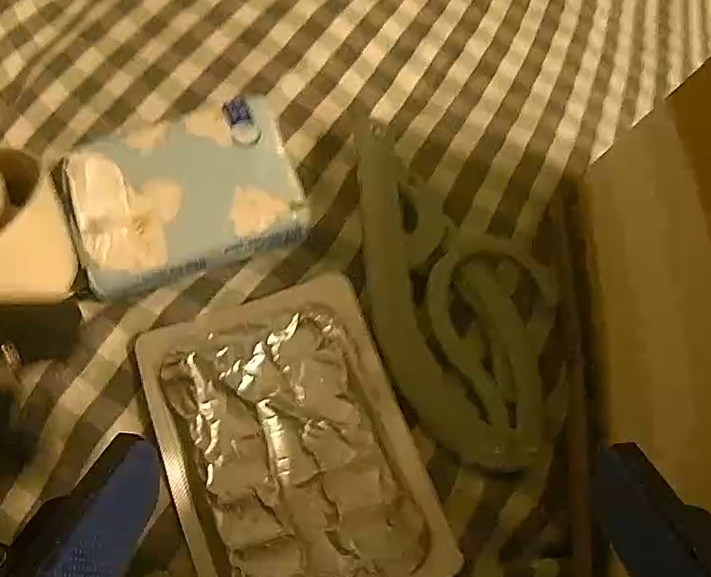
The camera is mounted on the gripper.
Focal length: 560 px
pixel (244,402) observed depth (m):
0.15
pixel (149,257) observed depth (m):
0.15
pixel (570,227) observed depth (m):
0.18
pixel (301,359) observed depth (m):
0.16
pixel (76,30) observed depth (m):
0.19
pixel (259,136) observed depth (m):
0.17
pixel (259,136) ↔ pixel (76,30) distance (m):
0.10
